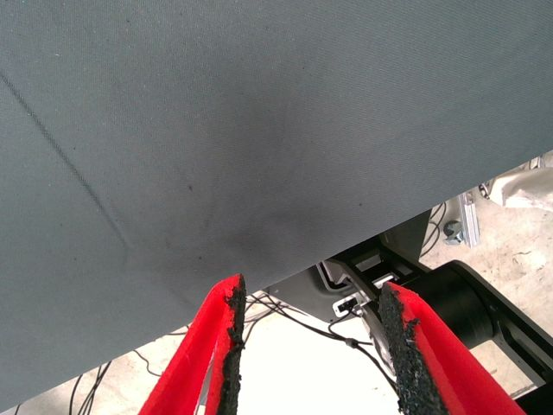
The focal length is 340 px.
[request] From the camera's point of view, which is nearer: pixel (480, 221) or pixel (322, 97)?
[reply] pixel (322, 97)
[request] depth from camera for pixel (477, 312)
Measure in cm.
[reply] approx. 45.8 centimetres
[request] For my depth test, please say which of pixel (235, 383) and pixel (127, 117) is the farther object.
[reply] pixel (127, 117)
